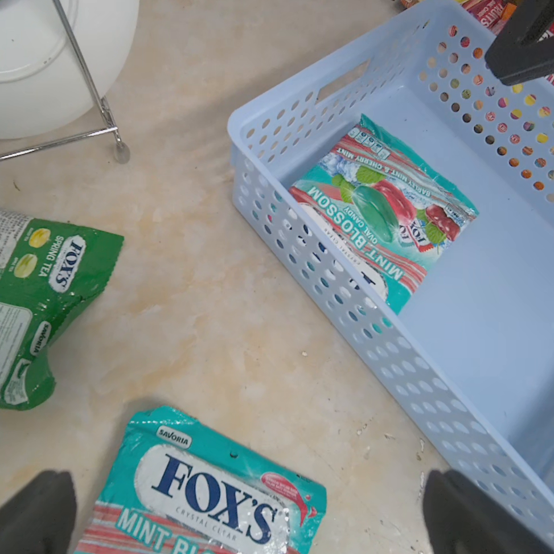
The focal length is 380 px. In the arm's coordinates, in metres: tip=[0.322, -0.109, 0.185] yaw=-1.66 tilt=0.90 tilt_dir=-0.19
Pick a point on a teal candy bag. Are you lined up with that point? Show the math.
Teal candy bag: pixel (204, 516)
Where the gripper would land, going straight down: (204, 462)
Error right in the picture ≈ 0.000 m
Error up in the picture ≈ -0.026 m
Picture right, in the arm's axes = (cos(yaw), sin(yaw)) = (cos(-1.66), sin(-1.66)) = (-0.089, -0.996)
Picture up, in the arm's axes = (-sin(yaw), cos(yaw)) = (0.996, -0.089)
Move = error right * picture right + error up * picture up = 0.000 * (-0.089, -0.996) + (-0.026) * (0.996, -0.089) = (-0.026, 0.002) m
New position = tip + move = (0.322, -0.109) + (-0.026, 0.002) = (0.296, -0.107) m
Distance to move = sqrt((-0.026)^2 + 0.002^2) = 0.026 m
Lined up (within 0.02 m)? 0.026 >= 0.02, so no
